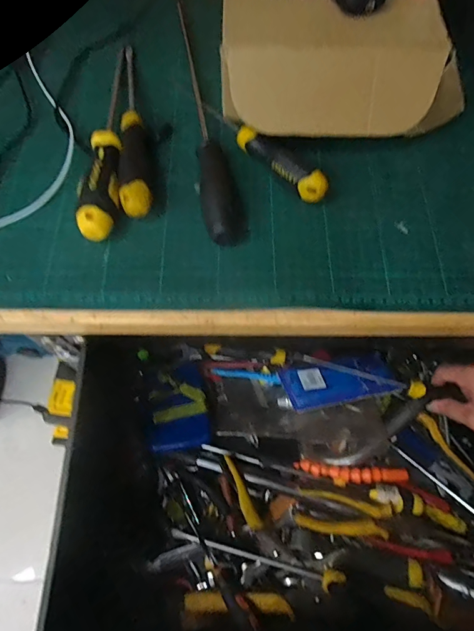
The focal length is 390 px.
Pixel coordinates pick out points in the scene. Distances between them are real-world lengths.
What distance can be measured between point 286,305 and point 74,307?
0.18 meters

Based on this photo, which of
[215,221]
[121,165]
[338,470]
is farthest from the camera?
[338,470]

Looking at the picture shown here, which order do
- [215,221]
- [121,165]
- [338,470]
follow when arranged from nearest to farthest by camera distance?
[215,221], [121,165], [338,470]

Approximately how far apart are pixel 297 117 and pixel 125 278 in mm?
216

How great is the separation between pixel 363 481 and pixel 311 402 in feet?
0.37

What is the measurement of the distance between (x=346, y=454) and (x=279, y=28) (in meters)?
0.49

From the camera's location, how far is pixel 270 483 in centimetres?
50.0

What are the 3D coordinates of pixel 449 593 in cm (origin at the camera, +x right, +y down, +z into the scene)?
(25.5, 33.4, 47.3)

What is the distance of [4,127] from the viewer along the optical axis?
15.71 inches

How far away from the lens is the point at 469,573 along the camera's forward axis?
0.47m

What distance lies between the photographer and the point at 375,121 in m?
0.36

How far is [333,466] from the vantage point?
50.2 centimetres

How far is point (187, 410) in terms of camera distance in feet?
1.71

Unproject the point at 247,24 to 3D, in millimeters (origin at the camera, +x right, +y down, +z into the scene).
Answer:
(9, -266, 359)

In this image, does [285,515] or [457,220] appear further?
[285,515]

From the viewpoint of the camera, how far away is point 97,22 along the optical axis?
46.1cm

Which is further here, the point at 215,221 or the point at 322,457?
the point at 322,457

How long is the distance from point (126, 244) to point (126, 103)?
0.16 metres

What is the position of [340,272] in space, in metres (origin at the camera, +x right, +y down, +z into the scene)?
(0.091, -0.038, 0.346)

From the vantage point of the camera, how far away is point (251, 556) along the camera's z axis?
46.0cm

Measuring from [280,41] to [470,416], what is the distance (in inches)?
17.07

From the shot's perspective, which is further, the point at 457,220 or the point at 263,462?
the point at 263,462

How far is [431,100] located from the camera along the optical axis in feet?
1.16
